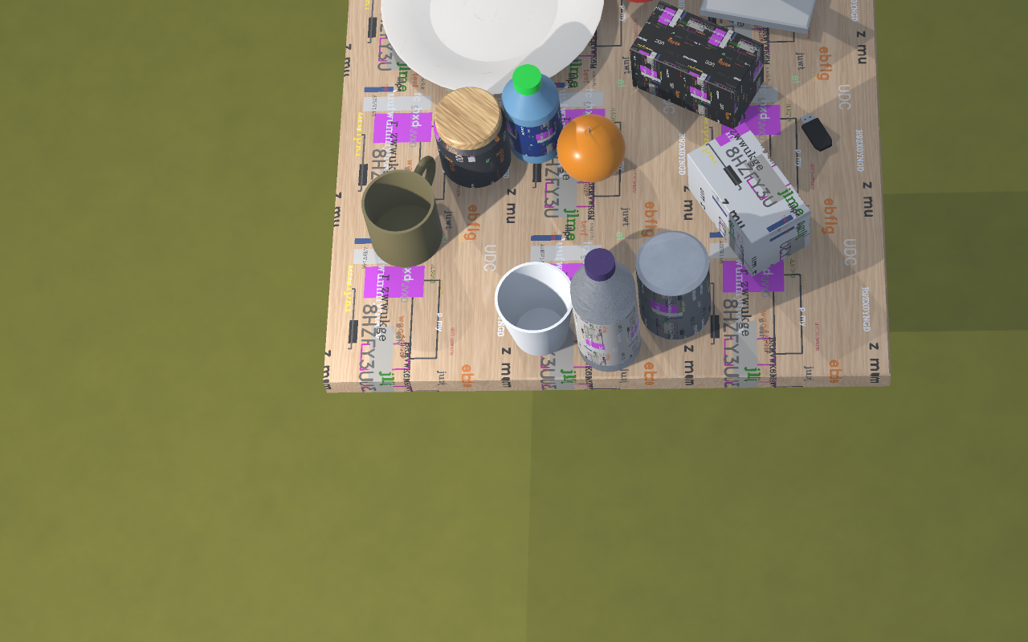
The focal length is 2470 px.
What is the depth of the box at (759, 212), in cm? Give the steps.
True size ≈ 14.4 cm
Endpoints: (708, 142), (789, 254)
Size in pixels = √((789 − 708)² + (254 − 142)²) = 138 px
Distance from the camera = focal length × true size ÷ size in pixels = 2470 × 14.4 ÷ 138 = 257.7 cm
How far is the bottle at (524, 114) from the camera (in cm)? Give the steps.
True size ≈ 5.8 cm
Endpoints: (505, 117), (560, 110)
Size in pixels = √((560 − 505)² + (117 − 110)²) = 55 px
Distance from the camera = focal length × true size ÷ size in pixels = 2470 × 5.8 ÷ 55 = 260.5 cm
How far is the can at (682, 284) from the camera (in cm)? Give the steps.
True size ≈ 7.1 cm
Endpoints: (638, 288), (709, 282)
Size in pixels = √((709 − 638)² + (288 − 282)²) = 71 px
Distance from the camera = focal length × true size ÷ size in pixels = 2470 × 7.1 ÷ 71 = 247.0 cm
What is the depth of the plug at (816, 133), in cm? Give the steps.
True size ≈ 4.3 cm
Endpoints: (805, 115), (826, 148)
Size in pixels = √((826 − 805)² + (148 − 115)²) = 39 px
Distance from the camera = focal length × true size ÷ size in pixels = 2470 × 4.3 ÷ 39 = 272.3 cm
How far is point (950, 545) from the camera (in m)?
3.210
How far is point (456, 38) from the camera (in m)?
2.745
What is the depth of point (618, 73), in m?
2.711
